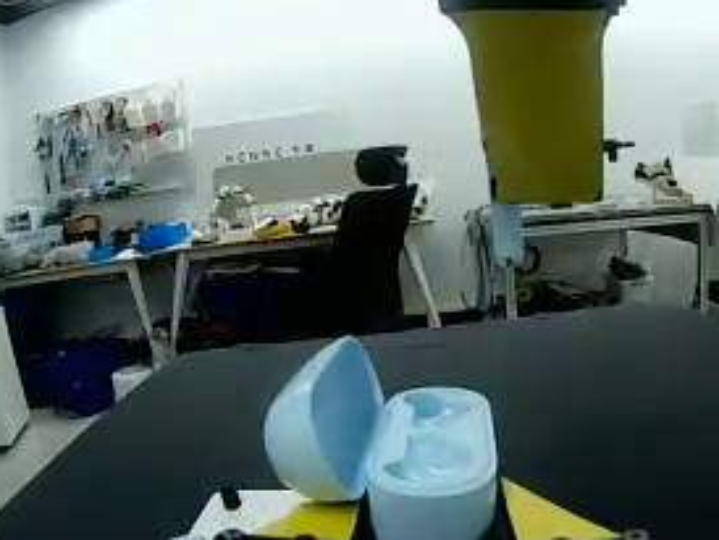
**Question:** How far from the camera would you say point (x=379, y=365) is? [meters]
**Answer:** about 0.59 m

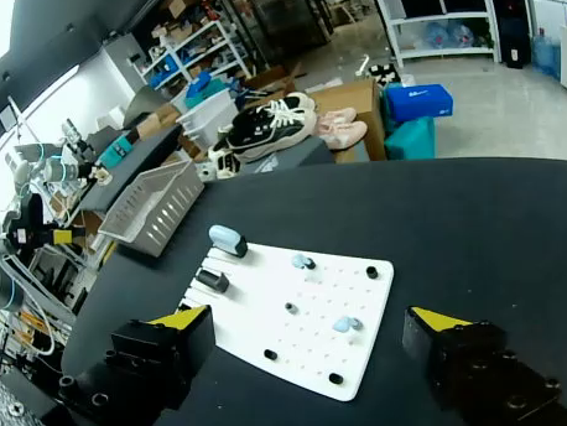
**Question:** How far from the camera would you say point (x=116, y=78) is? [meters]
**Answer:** about 3.84 m

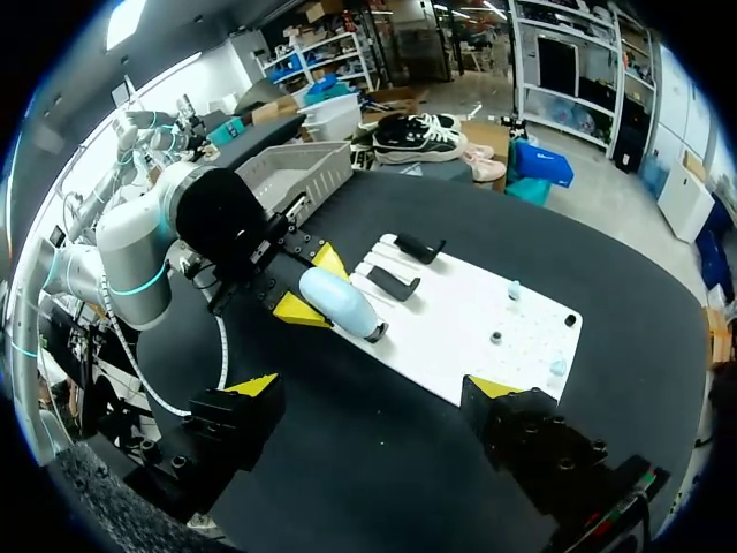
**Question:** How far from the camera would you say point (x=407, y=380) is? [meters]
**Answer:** about 0.24 m

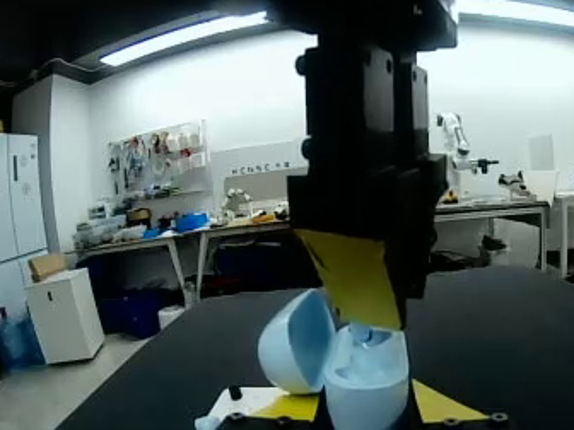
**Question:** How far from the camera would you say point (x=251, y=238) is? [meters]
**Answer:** about 2.84 m

